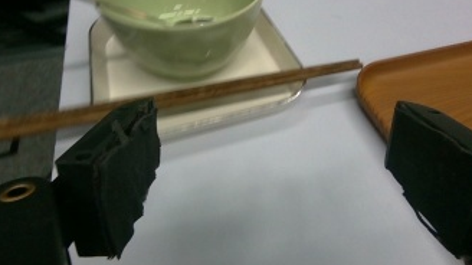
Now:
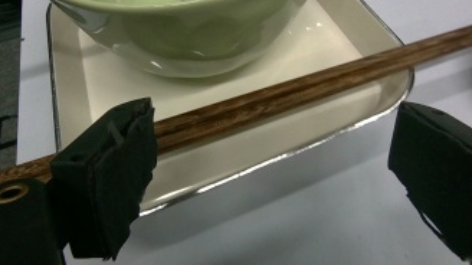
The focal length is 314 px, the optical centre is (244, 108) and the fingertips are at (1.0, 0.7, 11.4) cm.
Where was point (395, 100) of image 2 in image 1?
[292, 94]
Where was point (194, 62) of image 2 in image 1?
[179, 63]
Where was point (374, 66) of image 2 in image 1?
[281, 77]
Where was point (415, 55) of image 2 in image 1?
[306, 74]
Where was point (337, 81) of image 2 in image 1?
[258, 82]
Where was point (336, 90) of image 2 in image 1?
[257, 86]
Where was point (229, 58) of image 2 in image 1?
[199, 63]
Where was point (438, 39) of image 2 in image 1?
[321, 67]
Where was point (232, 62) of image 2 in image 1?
[202, 68]
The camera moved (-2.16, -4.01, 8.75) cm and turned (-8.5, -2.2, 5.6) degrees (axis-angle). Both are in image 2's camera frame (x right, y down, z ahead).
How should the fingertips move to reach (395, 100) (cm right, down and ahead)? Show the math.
In image 1: (292, 94)
Lens distortion: small
Corrected for the turn = (292, 94) rotated by (8.5, 2.2, -5.6) degrees = (302, 41)
Disparity in x = 302 - 395 = -93 px
Pixels from centre = 302 - 244 = 58 px
Depth = (focal length * move right - pixels from centre * move ahead) / disparity = (314 * (-2.16) - 58 * 8.75) / (-93) = (-678.24 - 507.5) / (-93) = -1185.74 / (-93) = 12.7 cm
Right of the camera = (x - centre x) * depth / focal length = (395 - 244) * 12.7 / 314 = 6.1 cm
Down from the camera = (y - centre y) * depth / focal length = (100 - 108) * 12.7 / 314 = -0.3 cm
Offset = (right, down, depth) - fingertips = (6.1, -0.3, 12.7) - (1.0, 0.7, 11.4) = (5.1, -1.0, 1.3) cm
Would the fingertips close on that exact spot? no
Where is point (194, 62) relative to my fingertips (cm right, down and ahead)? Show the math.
In image 1: (179, 63)
Lens distortion: small
Corrected for the turn = (179, 63) rotated by (8.5, 2.2, -5.6) degrees = (183, 21)
Disparity in y = 21 - 62 = -41 px
Pixels from centre = 21 - 108 = -87 px
Depth = (focal length * move down - pixels from centre * move ahead) / disparity = (314 * (-4.01) - (-87) * 8.75) / (-41) = (-1259.14 - (-761.25)) / (-41) = -497.89 / (-41) = 12.1 cm
Right of the camera = (x - centre x) * depth / focal length = (194 - 244) * 12.1 / 314 = -1.9 cm
Down from the camera = (y - centre y) * depth / focal length = (62 - 108) * 12.1 / 314 = -1.8 cm
Offset = (right, down, depth) - fingertips = (-1.9, -1.8, 12.1) - (1.0, 0.7, 11.4) = (-2.9, -2.5, 0.7) cm
Would the fingertips close on that exact spot? no
